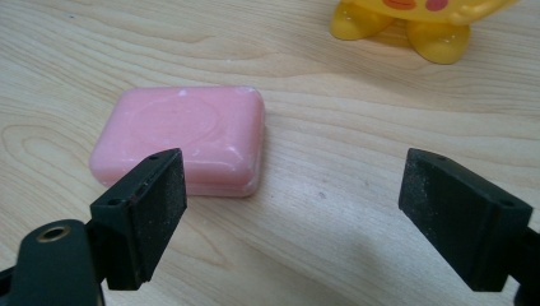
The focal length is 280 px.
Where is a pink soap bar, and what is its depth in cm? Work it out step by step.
Position in the image: (205, 120)
Opposite edges: (98, 141), (261, 141)
Apparent size = 261 - 98 = 163 px
Physical size ≈ 7.6 cm
Distance = focal length * physical size / apparent size = 280 * 7.6 / 163 = 13.1 cm
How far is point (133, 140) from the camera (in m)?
0.13
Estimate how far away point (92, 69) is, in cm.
20.0
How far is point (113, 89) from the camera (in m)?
0.19
